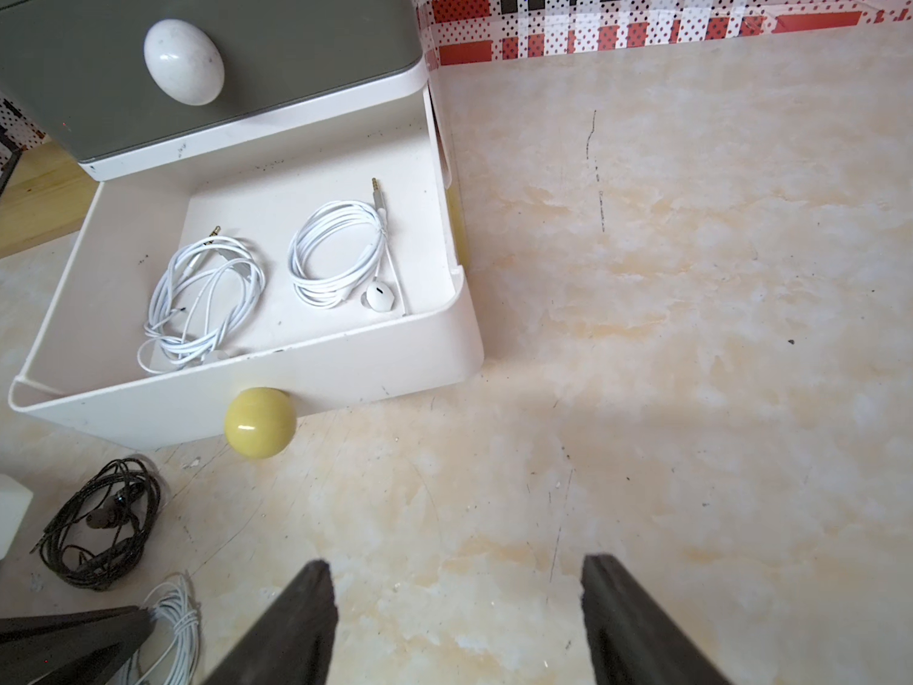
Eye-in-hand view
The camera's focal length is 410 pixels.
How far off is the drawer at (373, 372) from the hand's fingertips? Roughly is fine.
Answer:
about 10 centimeters
